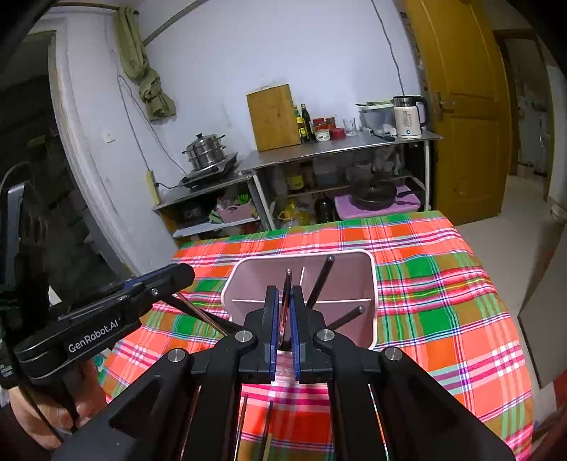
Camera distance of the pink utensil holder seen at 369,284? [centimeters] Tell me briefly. 18.9 cm or so.
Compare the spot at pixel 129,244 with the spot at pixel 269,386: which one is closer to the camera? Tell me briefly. The spot at pixel 269,386 is the nearer one.
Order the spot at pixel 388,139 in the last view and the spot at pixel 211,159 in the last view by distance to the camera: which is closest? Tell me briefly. Should be the spot at pixel 388,139 in the last view.
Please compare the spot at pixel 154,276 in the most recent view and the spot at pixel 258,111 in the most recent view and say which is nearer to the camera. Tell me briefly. The spot at pixel 154,276 in the most recent view is closer to the camera.
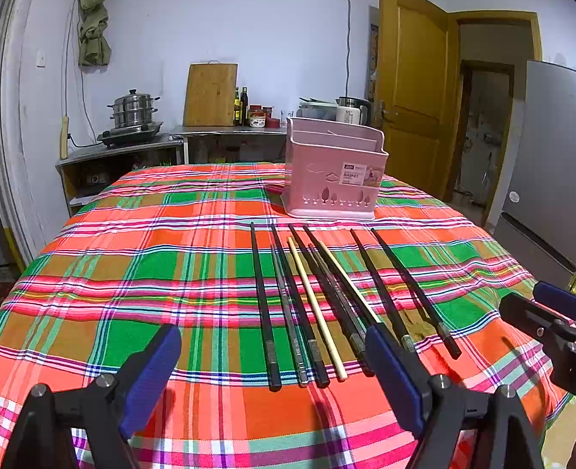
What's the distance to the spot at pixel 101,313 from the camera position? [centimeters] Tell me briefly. Around 17.9 cm.
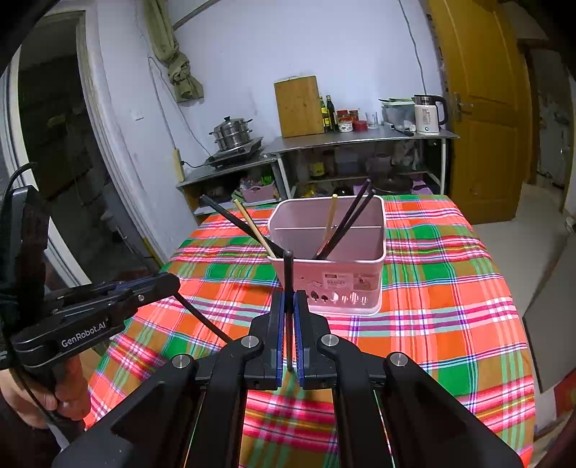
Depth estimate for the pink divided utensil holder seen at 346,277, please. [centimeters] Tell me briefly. Estimated at 25.8 cm.
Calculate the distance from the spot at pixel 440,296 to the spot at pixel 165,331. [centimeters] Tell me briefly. Around 47.0 cm.
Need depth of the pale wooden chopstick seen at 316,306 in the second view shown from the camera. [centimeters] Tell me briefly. Looks like 21.9 cm.
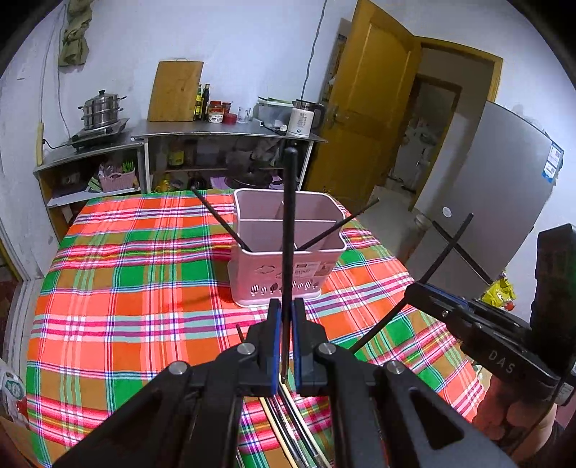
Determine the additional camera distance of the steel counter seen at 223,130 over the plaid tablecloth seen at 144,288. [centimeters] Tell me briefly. By about 81.1 cm.
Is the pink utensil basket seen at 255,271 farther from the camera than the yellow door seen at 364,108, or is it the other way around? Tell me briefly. Looks like the yellow door.
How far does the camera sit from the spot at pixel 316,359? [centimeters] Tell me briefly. The camera is 7.4 cm from the spot at pixel 316,359.
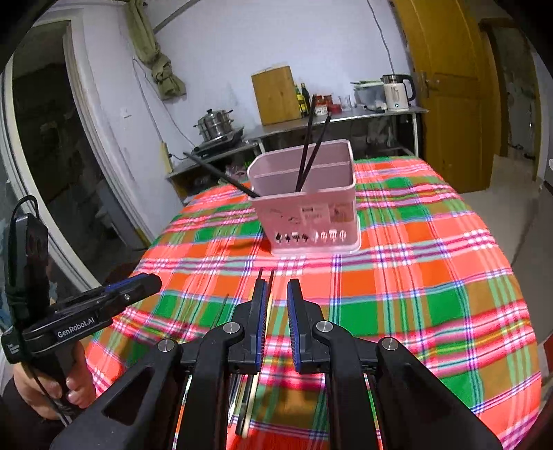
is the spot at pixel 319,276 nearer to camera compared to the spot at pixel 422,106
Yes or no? yes
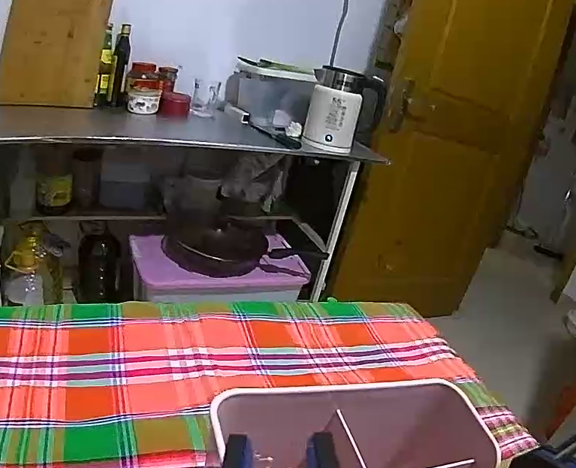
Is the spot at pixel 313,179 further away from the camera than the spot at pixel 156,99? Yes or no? yes
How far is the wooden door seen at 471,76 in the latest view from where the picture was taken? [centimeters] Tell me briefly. Roughly 149.9 cm from the viewpoint.
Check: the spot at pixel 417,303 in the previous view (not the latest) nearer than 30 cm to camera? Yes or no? yes
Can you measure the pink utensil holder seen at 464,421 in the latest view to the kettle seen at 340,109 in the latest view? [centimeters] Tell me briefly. The distance is about 110.5 cm.
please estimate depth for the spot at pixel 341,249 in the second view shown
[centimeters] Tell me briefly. The depth is 31.5 cm.
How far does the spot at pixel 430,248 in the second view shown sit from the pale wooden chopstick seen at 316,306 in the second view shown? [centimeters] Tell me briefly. 21.7 cm
